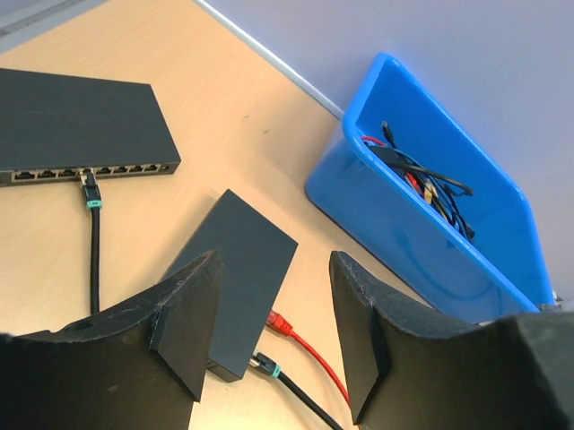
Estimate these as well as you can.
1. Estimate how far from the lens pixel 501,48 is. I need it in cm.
Approximately 51.3 cm.
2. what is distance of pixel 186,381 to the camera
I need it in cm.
Approximately 10.4 cm.
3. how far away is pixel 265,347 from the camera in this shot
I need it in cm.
Approximately 33.1 cm.
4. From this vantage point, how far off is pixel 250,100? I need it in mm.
Approximately 501 mm.
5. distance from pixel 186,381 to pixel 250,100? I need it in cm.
Approximately 45.4 cm.
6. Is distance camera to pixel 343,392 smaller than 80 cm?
Yes.
